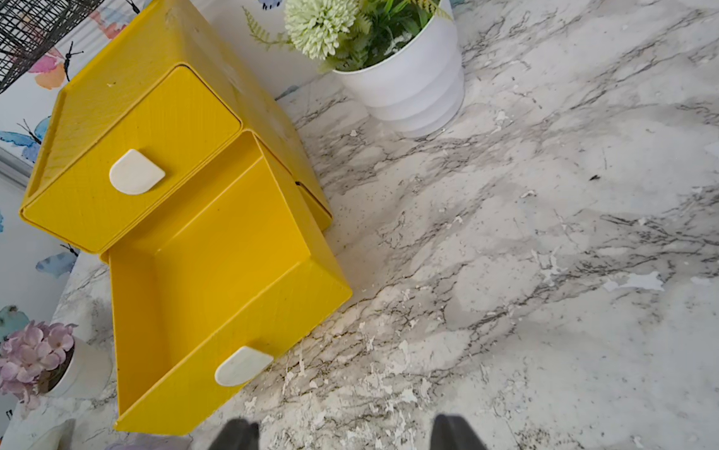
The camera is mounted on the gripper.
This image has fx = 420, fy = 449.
Is the surface at 577,216 nearer to the camera than the surface at 295,172, or the other way round? the surface at 577,216
Depth reading at the yellow drawer near 208,273? 399 mm
What distance separates the surface at 541,322 from the surface at 577,216? 85 mm
The surface at 50,148: less than 200 mm from camera? Yes or no? no
Please give distance of the yellow drawer near 208,273 from the surface at 50,148. 187 mm
How much distance separates the camera from the surface at 298,387? 394 mm
